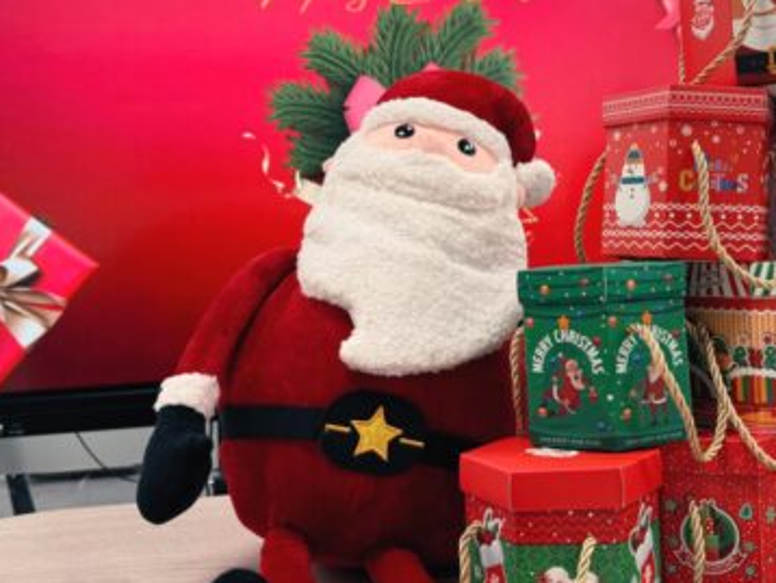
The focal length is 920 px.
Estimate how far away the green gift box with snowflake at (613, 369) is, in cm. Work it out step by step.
Opposite edges: (604, 263), (604, 451)
Physical size ≈ 13.8 cm
Size in the image = 451 - 263 = 188 px
Depth = focal length × physical size / size in the image = 920 × 13.8 / 188 = 67.5 cm
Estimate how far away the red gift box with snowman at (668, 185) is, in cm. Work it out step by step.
Opposite edges: (686, 86), (686, 260)
Physical size ≈ 14.7 cm
Size in the image = 260 - 86 = 174 px
Depth = focal length × physical size / size in the image = 920 × 14.7 / 174 = 77.7 cm
